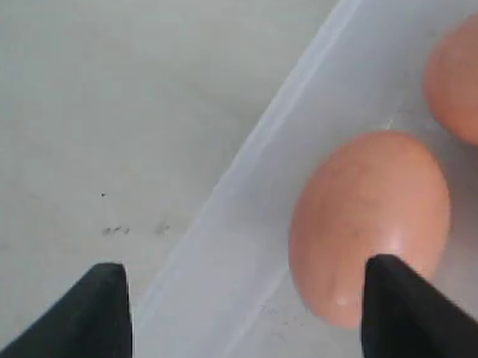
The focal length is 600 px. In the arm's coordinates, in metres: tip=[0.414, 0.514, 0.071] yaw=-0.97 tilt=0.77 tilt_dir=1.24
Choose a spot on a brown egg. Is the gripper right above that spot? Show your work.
Brown egg: pixel (373, 226)
Spot straight below the gripper: (333, 300)
Error right in the image ≈ 0.013 m
Error up in the image ≈ 0.019 m
Image right, in the arm's axes = (cos(yaw), sin(yaw)) = (cos(-0.97), sin(-0.97)) = (0.565, -0.825)
Image up, in the arm's axes = (-sin(yaw), cos(yaw)) = (0.825, 0.565)
Move = error right · image right + error up · image up = 0.013 · (0.565, -0.825) + 0.019 · (0.825, 0.565) = (0.023, 0.000) m
Target = tip + move = (0.414, 0.514) + (0.023, 0.000) = (0.437, 0.514) m
Distance to move = √(0.023² + 0.000²) = 0.023 m
Lined up (within 0.02 m)? 0.023 ≥ 0.02, so no
